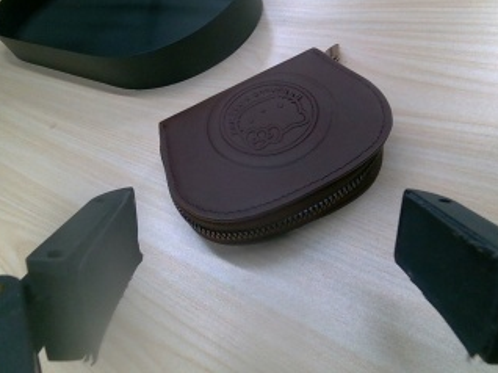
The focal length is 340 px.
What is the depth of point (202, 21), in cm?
27.4
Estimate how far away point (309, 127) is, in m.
0.15
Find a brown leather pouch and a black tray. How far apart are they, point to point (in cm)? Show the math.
Brown leather pouch: at (271, 149), depth ≈ 15.3 cm
Black tray: at (129, 41), depth ≈ 29.1 cm
Offset in the image plane ≈ 15.2 cm
Depth offset = 29.1 - 15.3 = 13.8 cm
Straight-line distance = √(offset in the image plane² + depth offset²) = √(15.2² + 13.8²) = 20.5 cm
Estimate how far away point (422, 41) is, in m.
0.20
